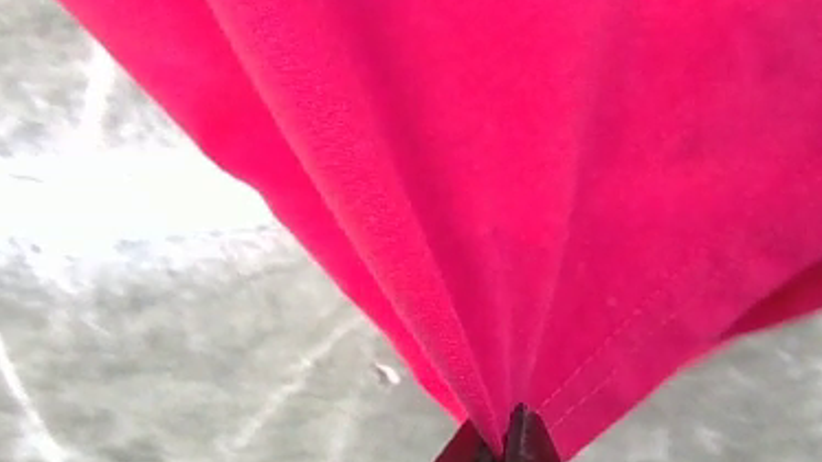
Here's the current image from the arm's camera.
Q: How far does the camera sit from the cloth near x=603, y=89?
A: around 18.9 cm
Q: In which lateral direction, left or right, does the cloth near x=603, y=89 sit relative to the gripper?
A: right
